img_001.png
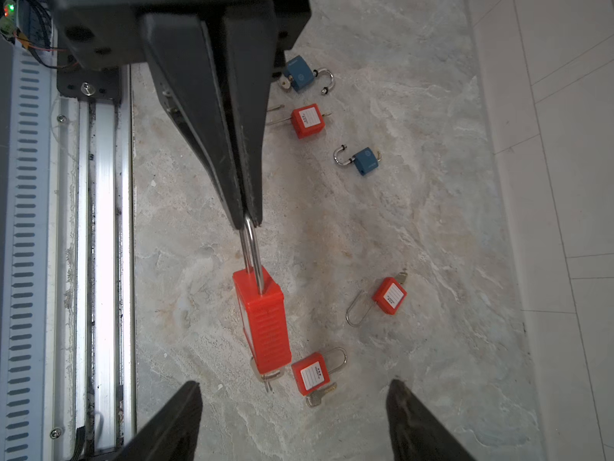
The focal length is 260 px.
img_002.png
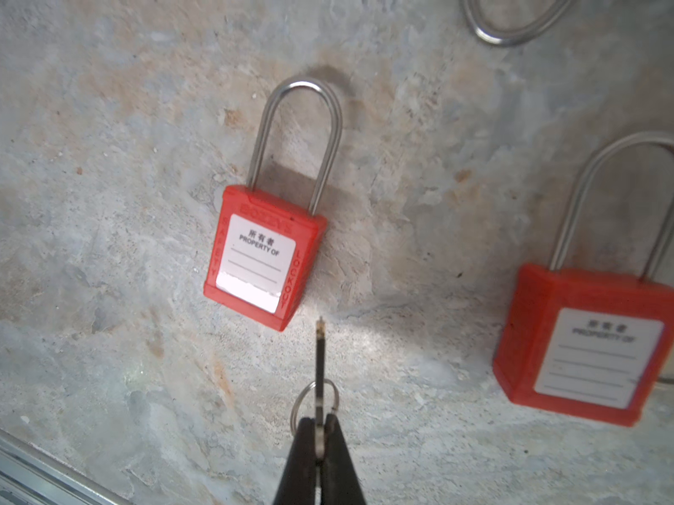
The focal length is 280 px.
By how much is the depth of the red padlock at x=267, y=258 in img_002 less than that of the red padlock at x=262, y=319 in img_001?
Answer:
21mm
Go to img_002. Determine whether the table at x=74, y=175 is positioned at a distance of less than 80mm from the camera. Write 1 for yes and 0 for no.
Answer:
0
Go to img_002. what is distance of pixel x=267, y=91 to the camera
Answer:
Approximately 114mm
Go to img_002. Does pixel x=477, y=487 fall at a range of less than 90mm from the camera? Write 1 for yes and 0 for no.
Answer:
0
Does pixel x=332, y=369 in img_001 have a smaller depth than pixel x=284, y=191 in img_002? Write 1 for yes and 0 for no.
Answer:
0
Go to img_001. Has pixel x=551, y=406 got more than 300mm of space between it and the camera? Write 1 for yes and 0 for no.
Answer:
1
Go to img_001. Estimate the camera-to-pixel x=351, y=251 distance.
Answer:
Approximately 447mm
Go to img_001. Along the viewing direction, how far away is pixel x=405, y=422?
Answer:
Approximately 73mm
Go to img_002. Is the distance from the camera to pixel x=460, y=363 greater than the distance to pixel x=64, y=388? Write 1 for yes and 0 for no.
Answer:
0
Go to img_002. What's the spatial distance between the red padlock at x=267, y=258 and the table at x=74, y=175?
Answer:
Approximately 115mm
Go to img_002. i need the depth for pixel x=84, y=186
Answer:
Approximately 135mm
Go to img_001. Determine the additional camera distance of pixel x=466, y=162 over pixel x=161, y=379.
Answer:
Approximately 285mm
